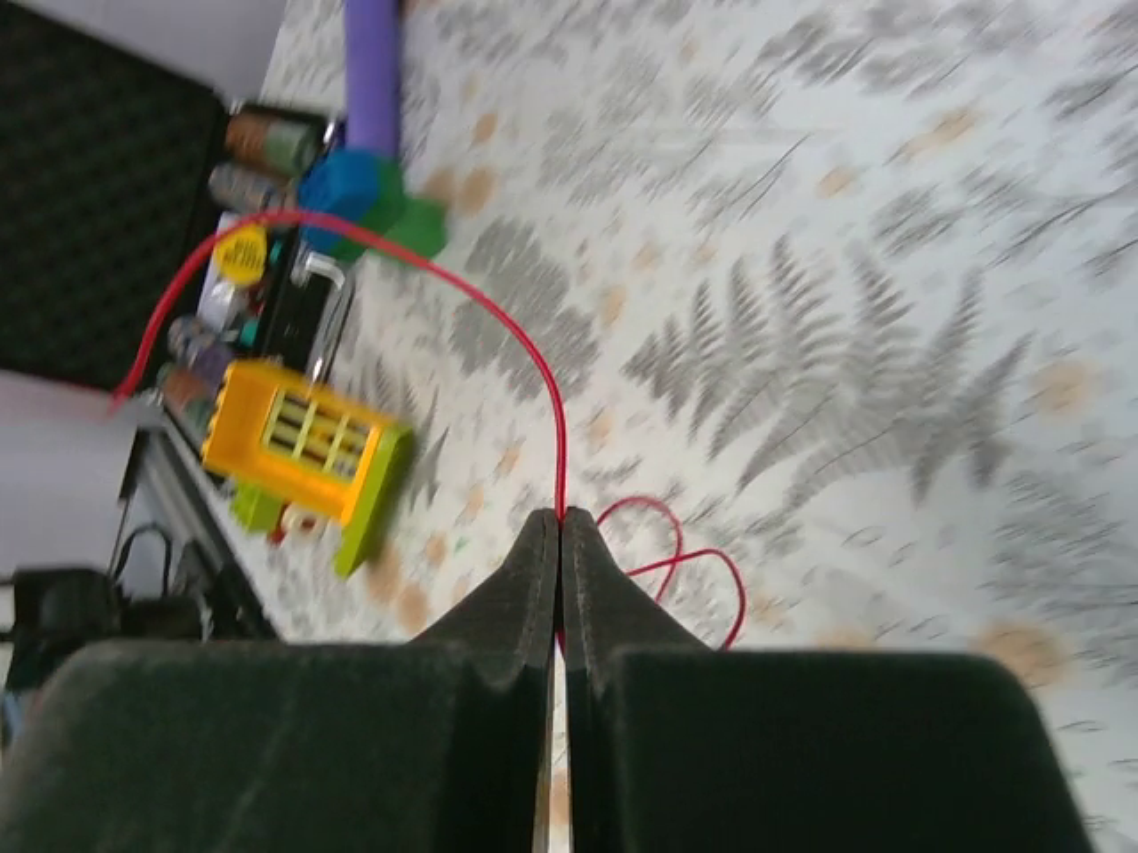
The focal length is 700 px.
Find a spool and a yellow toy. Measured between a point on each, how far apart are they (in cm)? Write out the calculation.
Spool: pixel (281, 146), depth ~ 51.0 cm
Yellow toy: pixel (287, 436), depth ~ 44.0 cm
Difference in the image plane ~ 21.6 cm
Depth difference = 51.0 - 44.0 = 7.0 cm
Total distance = sqrt(difference in the image plane**2 + depth difference**2) = sqrt(21.6**2 + 7.0**2) = 22.7 cm
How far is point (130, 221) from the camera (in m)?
0.623
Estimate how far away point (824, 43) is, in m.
0.270
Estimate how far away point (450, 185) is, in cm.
43.4
